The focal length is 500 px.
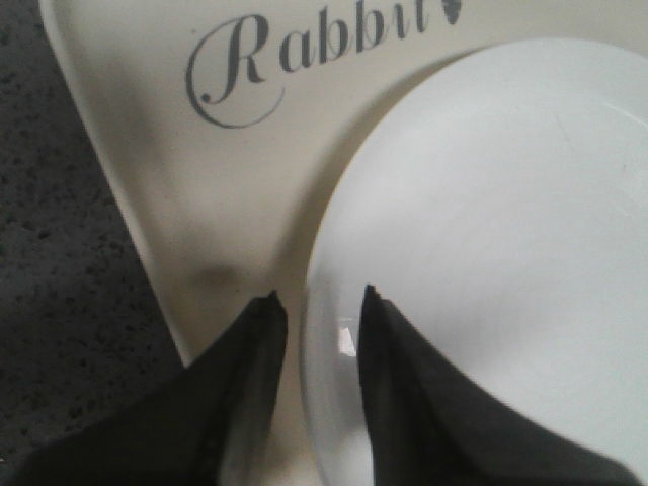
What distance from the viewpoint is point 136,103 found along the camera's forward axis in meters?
0.14

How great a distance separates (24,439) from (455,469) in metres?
0.12

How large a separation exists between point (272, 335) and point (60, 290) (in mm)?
62

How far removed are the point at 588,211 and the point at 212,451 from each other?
0.16 metres

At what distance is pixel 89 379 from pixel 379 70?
0.12 metres

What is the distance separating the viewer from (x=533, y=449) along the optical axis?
0.212 feet

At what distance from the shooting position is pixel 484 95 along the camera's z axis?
16.2 centimetres

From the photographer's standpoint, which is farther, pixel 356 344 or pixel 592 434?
pixel 592 434

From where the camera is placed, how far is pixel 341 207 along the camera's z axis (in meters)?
0.14

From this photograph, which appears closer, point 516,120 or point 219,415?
point 219,415

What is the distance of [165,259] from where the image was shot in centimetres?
13.7

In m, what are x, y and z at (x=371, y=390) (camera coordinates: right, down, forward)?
(0.011, 0.040, 0.117)

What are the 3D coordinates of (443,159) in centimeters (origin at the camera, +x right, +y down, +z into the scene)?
(3.9, -2.0, 16.2)

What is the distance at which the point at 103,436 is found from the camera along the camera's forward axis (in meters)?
0.07

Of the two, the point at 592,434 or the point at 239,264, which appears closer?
the point at 239,264

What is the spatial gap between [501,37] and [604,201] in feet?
0.23

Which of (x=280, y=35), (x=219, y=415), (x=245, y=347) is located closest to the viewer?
(x=219, y=415)

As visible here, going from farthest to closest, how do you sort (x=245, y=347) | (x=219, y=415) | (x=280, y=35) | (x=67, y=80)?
(x=280, y=35)
(x=67, y=80)
(x=245, y=347)
(x=219, y=415)

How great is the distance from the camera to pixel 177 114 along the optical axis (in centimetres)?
14.5

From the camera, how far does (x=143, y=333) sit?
0.14 m

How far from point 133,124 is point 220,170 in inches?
1.06

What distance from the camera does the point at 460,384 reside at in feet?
0.27

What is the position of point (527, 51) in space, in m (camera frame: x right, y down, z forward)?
(0.063, -0.053, 0.156)
